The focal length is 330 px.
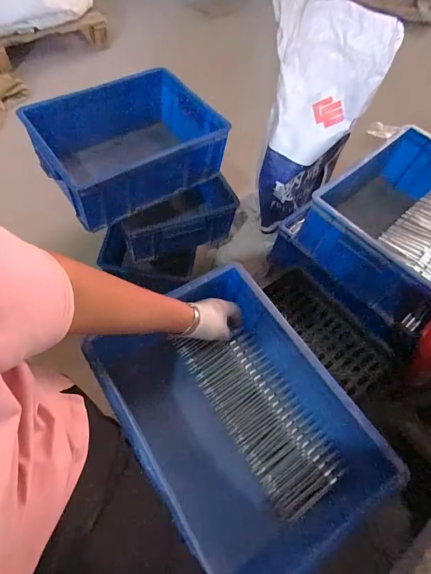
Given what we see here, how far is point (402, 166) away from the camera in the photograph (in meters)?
0.895

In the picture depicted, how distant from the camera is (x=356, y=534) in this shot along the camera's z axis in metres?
0.466

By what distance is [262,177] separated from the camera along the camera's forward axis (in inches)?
33.56

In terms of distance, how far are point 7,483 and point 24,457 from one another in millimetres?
71

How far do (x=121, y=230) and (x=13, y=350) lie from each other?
778mm

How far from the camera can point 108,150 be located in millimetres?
830

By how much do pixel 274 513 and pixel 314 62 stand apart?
31.92 inches

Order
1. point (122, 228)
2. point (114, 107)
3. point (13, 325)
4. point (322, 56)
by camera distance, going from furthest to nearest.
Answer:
1. point (122, 228)
2. point (114, 107)
3. point (322, 56)
4. point (13, 325)

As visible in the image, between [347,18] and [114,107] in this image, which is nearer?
[347,18]

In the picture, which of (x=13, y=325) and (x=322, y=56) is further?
(x=322, y=56)

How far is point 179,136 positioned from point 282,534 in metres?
0.809

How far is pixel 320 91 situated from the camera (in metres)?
0.693

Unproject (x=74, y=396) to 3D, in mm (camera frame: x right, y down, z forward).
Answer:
(-180, 137, 402)

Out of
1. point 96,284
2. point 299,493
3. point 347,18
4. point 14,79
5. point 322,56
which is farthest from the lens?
point 14,79

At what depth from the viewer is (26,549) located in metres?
0.266

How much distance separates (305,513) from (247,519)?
85 mm

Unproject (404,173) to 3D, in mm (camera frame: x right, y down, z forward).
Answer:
(488, -299, 904)

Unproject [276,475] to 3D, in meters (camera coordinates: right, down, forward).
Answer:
(0.094, 0.301, 0.537)

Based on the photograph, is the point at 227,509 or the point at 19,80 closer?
the point at 227,509

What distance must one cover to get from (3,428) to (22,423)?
0.286 ft

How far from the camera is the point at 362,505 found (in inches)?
19.21

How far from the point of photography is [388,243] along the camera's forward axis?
67.8cm

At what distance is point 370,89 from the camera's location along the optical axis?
0.645 metres
